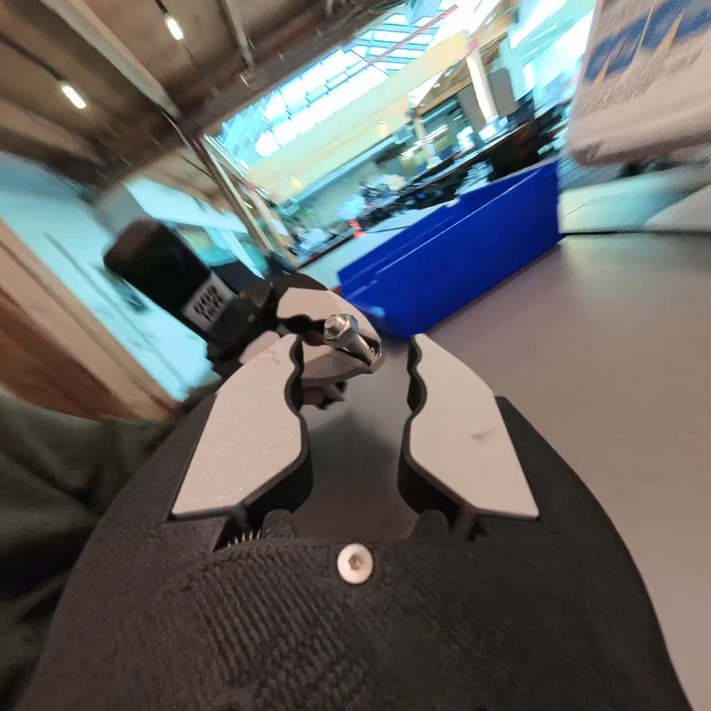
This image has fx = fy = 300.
Is the spot at (543, 271) farther from the camera than the nut near (340, 327)? Return a boolean. True
How far away does the bolt near (357, 344) sit from the point where this was shot? Round it. Reply in plain English. Its depth is about 6 in.
Could you estimate how far the spot at (296, 40) is from the camera? Round it. Reply in plain English. 157 in or so.
